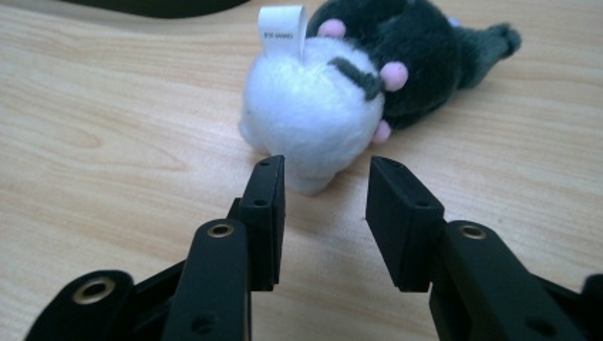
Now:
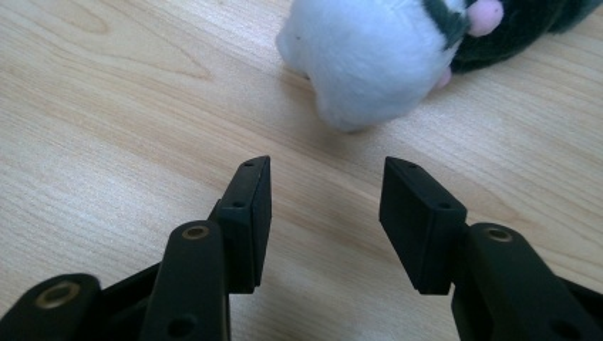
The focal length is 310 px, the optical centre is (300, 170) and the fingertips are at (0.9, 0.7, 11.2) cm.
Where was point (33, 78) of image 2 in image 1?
[28, 191]
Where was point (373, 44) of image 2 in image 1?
[304, 99]
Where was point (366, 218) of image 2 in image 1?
[345, 276]
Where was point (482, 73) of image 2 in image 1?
[424, 130]
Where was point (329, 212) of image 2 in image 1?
[307, 276]
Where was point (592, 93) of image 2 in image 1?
[525, 133]
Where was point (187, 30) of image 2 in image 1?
[167, 135]
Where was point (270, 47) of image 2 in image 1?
[237, 138]
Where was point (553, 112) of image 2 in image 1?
[498, 153]
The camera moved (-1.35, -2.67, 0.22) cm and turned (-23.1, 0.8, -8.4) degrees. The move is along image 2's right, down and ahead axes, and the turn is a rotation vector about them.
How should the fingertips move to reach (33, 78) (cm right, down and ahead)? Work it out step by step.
Same point in image 1: (28, 191)
Lens distortion: small
Without the rotation = (28, 191) rotated by (23.1, -0.8, 8.4) degrees = (6, 16)
Shift in y = 16 - 78 = -62 px
Pixels from centre = 16 - 170 = -154 px
Depth = (focal length × move down - pixels from centre × move ahead) / shift = (310 × (-2.67) - (-154) × 0.22) / (-62) = (-827.7 - (-33.88)) / (-62) = -793.82 / (-62) = 12.8 cm
Right of the camera ≈ -11.2 cm
Down from the camera ≈ -3.8 cm
Offset = (right, down, depth) - fingertips = (-11.2, -3.8, 12.8) - (0.9, 0.7, 11.2) = (-12.1, -4.5, 1.6) cm
Is that point where the fingertips would close? no
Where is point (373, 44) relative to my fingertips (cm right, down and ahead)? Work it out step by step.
Same point in image 1: (304, 99)
Lens distortion: small
Without the rotation = (304, 99) rotated by (23.1, -0.8, 8.4) degrees = (323, -53)
Shift in y = -53 - 44 = -97 px
Pixels from centre = -53 - 170 = -223 px
Depth = (focal length × move down - pixels from centre × move ahead) / shift = (310 × (-2.67) - (-223) × 0.22) / (-97) = (-827.7 - (-49.06)) / (-97) = -778.64 / (-97) = 8.0 cm
Right of the camera = (x - centre x) × depth / focal length = (373 - 300) × 8.0 / 310 = 1.9 cm
Down from the camera = (y - centre y) × depth / focal length = (44 - 170) × 8.0 / 310 = -3.3 cm
Offset = (right, down, depth) - fingertips = (1.9, -3.3, 8.0) - (0.9, 0.7, 11.2) = (1.0, -4.0, -3.2) cm
Is that point where the fingertips would close? no
